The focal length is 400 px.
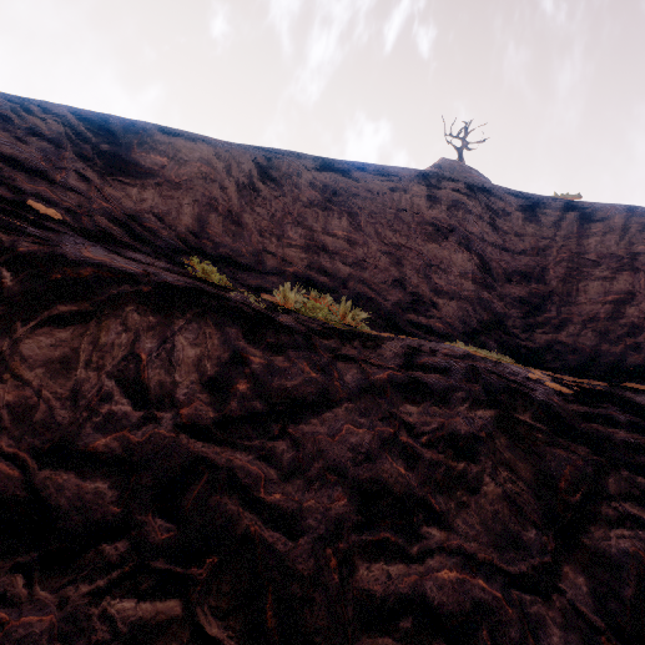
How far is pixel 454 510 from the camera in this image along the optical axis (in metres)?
3.19

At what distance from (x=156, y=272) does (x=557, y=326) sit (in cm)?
818

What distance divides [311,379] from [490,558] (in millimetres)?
2092

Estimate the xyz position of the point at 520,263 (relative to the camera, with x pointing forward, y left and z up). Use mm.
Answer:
(9958, -5157, 1523)

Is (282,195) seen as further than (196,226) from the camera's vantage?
Yes

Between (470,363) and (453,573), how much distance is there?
2733mm

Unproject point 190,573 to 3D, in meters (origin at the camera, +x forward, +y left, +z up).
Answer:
(2.41, 0.76, -1.46)

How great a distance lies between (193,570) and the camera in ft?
7.97

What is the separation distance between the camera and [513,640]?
8.08ft

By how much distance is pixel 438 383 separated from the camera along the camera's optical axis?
4.45 m

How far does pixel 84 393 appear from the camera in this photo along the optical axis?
3.05 metres

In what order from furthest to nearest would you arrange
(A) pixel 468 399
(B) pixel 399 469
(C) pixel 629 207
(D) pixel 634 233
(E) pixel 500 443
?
1. (C) pixel 629 207
2. (D) pixel 634 233
3. (A) pixel 468 399
4. (E) pixel 500 443
5. (B) pixel 399 469

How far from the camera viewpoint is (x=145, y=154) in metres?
7.17

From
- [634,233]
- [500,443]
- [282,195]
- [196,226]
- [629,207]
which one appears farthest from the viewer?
[629,207]

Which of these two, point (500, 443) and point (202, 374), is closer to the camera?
point (202, 374)

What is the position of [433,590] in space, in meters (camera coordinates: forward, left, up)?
(2.65, -0.75, -1.80)

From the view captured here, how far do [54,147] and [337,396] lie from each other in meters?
5.59

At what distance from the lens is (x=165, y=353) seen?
3.54 meters

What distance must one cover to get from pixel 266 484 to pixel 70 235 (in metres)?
3.16

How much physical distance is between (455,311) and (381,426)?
5.10 metres

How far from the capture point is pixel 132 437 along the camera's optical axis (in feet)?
9.73

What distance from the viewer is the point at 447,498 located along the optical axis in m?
3.27

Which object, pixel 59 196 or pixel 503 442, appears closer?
pixel 503 442
